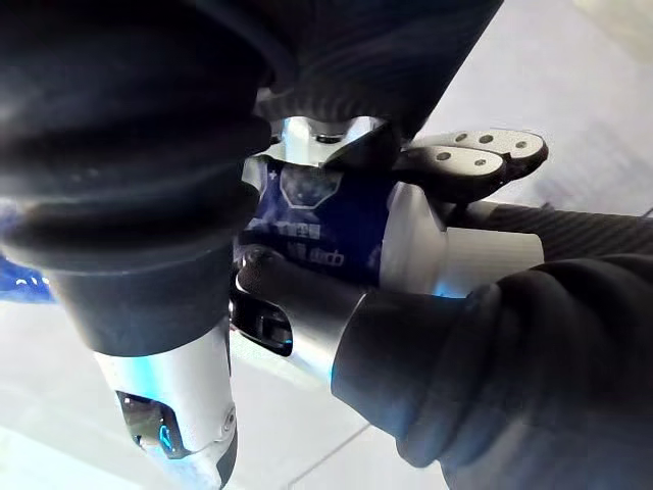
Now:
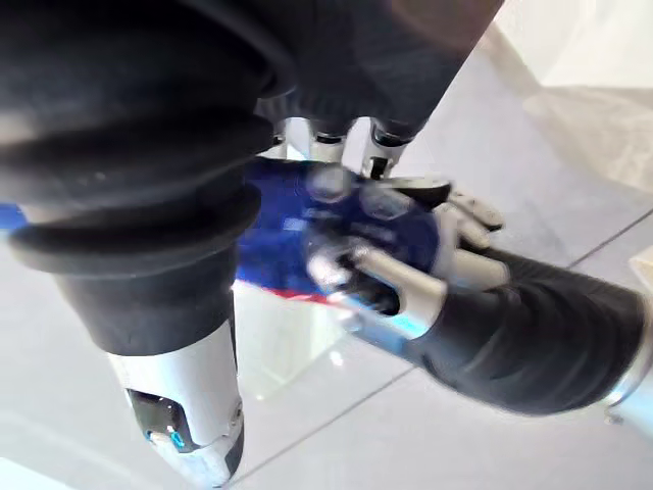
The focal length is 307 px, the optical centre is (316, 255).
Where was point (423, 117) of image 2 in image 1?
on the gripper
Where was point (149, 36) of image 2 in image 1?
on the gripper
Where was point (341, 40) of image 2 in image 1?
on the gripper
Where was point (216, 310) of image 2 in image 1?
on the gripper
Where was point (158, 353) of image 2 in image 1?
on the gripper
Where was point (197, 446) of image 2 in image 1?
on the gripper
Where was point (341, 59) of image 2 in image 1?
on the gripper
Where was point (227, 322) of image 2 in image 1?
on the gripper
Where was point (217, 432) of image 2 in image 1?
on the gripper
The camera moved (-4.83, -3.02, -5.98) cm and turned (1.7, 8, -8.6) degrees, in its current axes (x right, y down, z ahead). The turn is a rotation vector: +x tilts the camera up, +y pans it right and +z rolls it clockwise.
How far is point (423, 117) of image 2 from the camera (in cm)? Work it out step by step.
In image 1: it moves with the camera, so can't triangulate
Depth by eye ≈ 10.5 cm
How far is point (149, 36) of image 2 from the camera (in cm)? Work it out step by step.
In image 1: it moves with the camera, so can't triangulate
Depth by eye ≈ 3.8 cm
